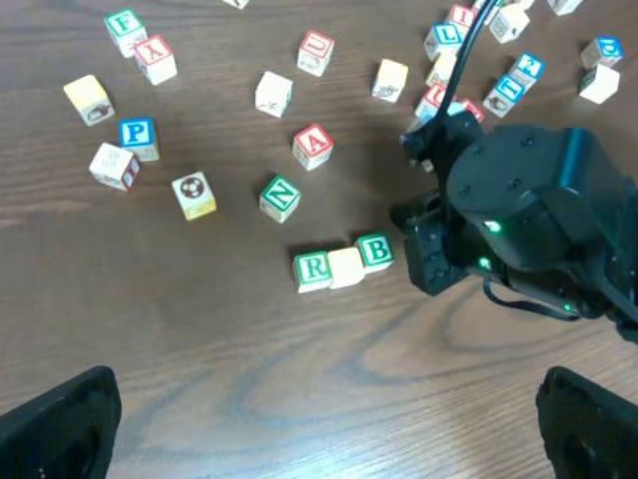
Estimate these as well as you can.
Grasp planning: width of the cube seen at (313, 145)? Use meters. Roughly 0.038 m.
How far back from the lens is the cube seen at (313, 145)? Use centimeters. 43.1 cm.
